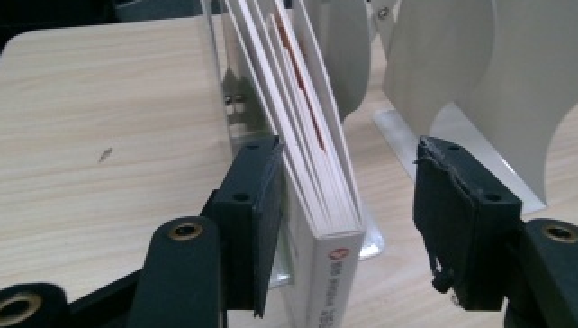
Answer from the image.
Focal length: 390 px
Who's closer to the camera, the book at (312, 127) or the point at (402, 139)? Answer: book at (312, 127)
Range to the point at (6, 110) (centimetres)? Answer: 34.7
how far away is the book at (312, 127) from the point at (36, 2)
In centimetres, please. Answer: 143.8
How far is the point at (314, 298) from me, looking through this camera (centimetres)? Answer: 13.9
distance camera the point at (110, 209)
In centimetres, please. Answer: 27.8
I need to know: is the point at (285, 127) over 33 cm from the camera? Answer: no
